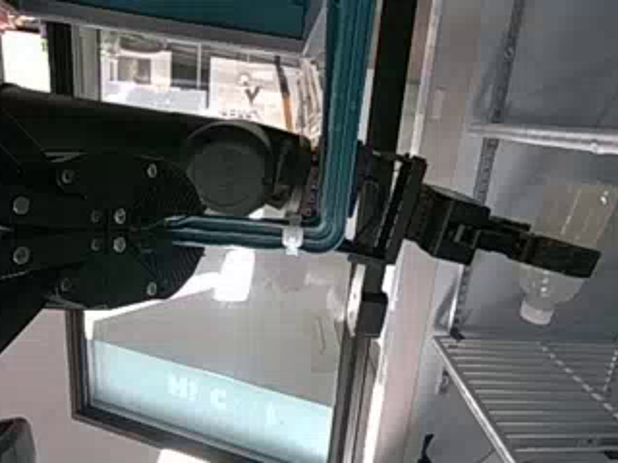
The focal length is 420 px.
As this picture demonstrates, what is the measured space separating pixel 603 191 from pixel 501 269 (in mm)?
217

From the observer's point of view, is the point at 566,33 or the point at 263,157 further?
the point at 566,33

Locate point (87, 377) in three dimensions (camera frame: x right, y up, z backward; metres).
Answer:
(-0.427, -0.284, -0.836)

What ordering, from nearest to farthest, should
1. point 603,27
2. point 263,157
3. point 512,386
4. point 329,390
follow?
1. point 263,157
2. point 603,27
3. point 512,386
4. point 329,390

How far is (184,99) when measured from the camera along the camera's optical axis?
67.0 centimetres

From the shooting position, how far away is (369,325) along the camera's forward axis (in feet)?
1.273

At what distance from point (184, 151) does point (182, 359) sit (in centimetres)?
57.5

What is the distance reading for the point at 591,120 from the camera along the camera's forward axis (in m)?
0.514

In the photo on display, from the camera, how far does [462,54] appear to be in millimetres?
488

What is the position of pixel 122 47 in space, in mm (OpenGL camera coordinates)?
(-291, 290, -669)

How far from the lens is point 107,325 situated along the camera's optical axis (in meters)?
0.801

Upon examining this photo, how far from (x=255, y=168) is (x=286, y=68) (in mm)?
378

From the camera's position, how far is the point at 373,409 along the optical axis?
636 millimetres

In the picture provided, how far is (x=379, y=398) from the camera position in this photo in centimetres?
61.9

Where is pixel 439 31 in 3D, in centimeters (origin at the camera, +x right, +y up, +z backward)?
(15.3, 23.5, -48.0)

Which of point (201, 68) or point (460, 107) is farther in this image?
point (201, 68)

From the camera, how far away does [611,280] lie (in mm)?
576

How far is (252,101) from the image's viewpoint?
0.649 metres

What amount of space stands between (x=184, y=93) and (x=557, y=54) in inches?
20.83

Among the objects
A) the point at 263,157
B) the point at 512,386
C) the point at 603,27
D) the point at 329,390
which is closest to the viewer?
the point at 263,157

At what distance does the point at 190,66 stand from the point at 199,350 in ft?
1.582

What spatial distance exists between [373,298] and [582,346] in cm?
40.7

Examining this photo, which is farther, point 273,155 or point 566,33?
point 566,33
